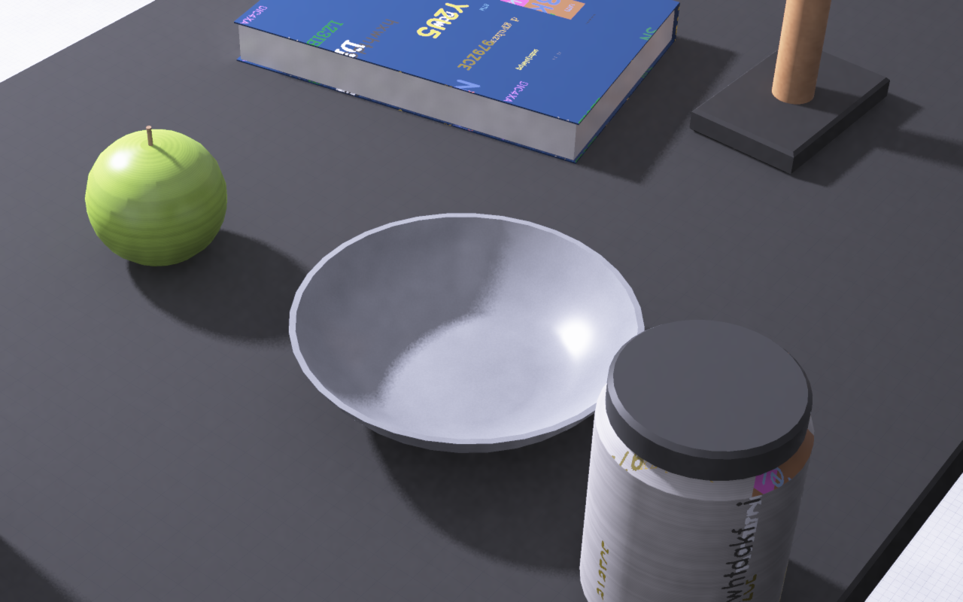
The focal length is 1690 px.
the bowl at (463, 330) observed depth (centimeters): 82
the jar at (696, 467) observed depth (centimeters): 61
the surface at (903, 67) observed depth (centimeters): 102
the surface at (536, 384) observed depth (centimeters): 79
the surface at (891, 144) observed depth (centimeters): 96
